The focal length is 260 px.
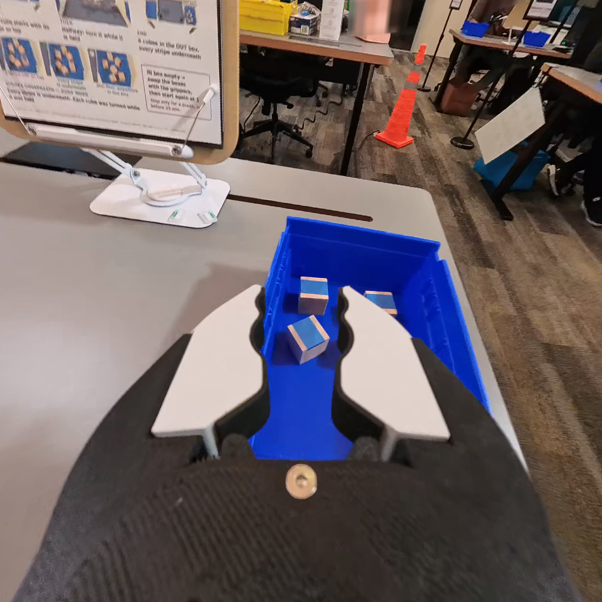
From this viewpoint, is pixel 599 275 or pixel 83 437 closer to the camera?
pixel 83 437

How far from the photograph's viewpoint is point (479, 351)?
37.2 centimetres

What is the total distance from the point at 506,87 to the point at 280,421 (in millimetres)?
5061

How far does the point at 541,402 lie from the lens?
1077mm

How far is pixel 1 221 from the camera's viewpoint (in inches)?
17.11

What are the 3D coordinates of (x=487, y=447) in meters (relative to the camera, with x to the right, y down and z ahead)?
(0.044, 0.035, 0.060)

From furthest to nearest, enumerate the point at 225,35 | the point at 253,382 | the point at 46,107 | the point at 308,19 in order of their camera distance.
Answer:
the point at 308,19 > the point at 46,107 > the point at 225,35 > the point at 253,382

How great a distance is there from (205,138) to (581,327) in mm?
1935

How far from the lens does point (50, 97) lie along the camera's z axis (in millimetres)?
336

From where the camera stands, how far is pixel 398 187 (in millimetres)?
643

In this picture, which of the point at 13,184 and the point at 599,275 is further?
the point at 599,275

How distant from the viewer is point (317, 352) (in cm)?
32.5

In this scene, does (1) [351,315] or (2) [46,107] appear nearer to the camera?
(1) [351,315]

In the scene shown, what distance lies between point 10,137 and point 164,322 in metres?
0.674

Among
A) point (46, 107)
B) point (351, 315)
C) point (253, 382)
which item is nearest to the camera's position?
point (253, 382)

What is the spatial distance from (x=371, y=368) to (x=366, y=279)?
0.348 metres

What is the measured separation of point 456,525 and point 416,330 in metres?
0.332

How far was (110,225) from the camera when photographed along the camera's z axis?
457mm

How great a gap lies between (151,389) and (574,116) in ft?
8.545

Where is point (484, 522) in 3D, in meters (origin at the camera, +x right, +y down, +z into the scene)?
(0.033, 0.040, 0.045)

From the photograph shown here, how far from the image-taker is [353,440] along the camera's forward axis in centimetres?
7.6

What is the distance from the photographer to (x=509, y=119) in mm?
1900

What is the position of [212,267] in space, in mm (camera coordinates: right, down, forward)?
(-143, -54, 420)
